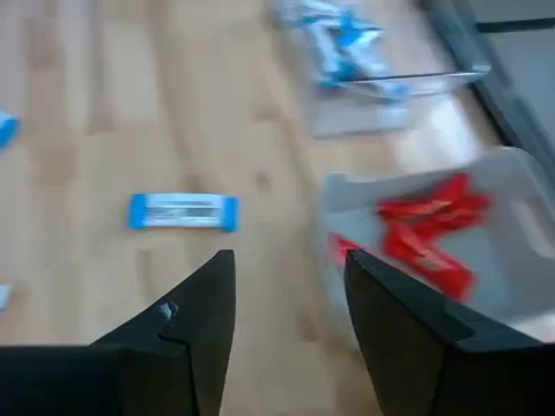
Question: The grey basket located at x=451, y=250 to the point at x=476, y=277, how far? Report lengths in inches.
Answer: 1.3

Question: Find the distance between the grey basket located at x=451, y=250 and the camera. Report lengths in inches.
Answer: 14.4

Question: I'm trying to figure out how much farther back the point at x=254, y=83 is than the point at x=142, y=173. Any idea? Report lengths in inches.
Answer: 2.5

Question: When you look at this photo, can you tell me which of the two, the point at x=331, y=387 or the point at x=26, y=21, is positioned farther away from the camera that took it?
Answer: point at x=26, y=21

Question: Distance from camera: which is greater, the point at x=476, y=277 or the point at x=258, y=74?
Answer: point at x=258, y=74

Question: Now find how far the point at x=301, y=139 is from the point at x=258, y=74. Report lengths in inches.
Answer: 3.7

Question: How far does the point at x=301, y=139 lie from the point of view of this shot? Report lengths in inches.
Answer: 15.6

